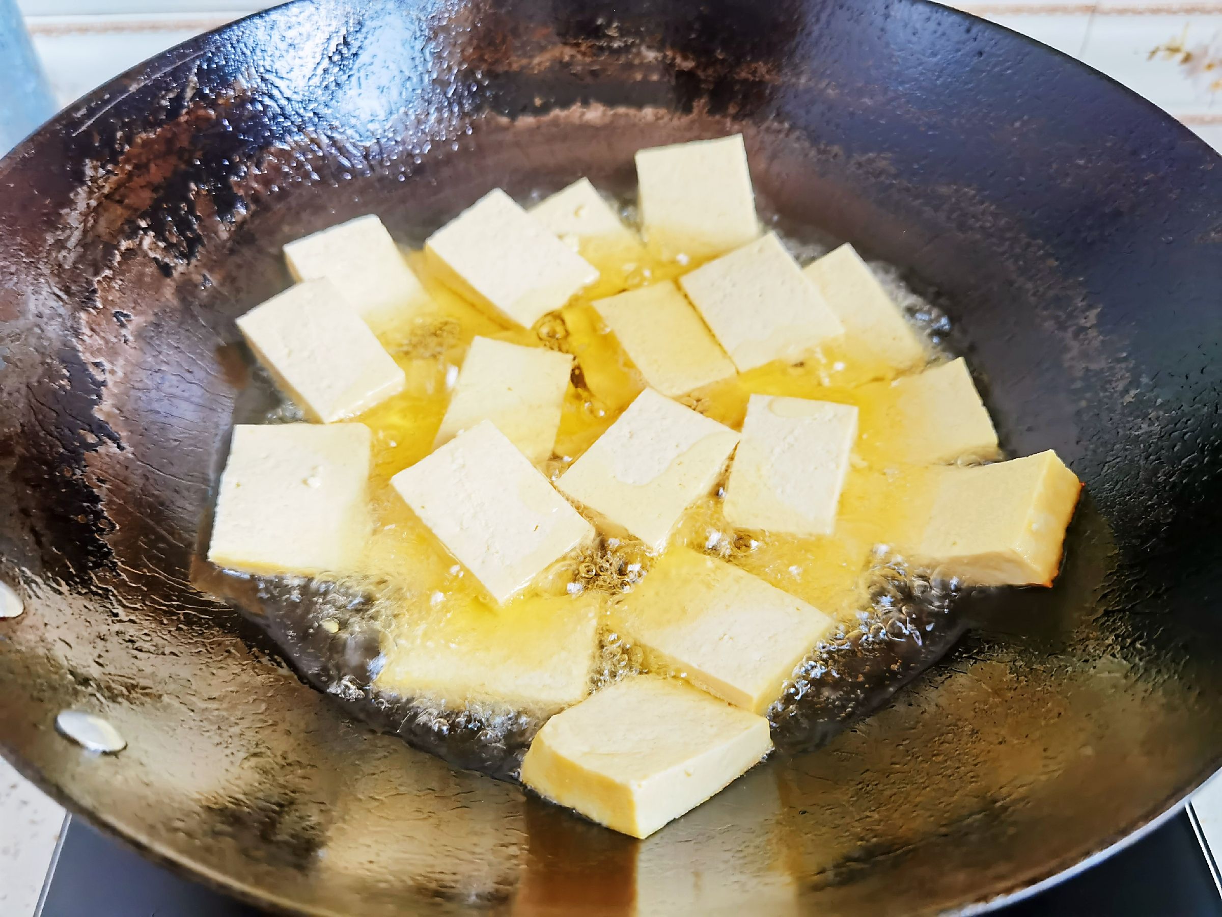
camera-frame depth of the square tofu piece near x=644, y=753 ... 24 cm.
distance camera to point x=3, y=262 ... 27 cm.
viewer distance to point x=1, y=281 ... 27 cm.
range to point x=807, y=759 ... 26 cm.
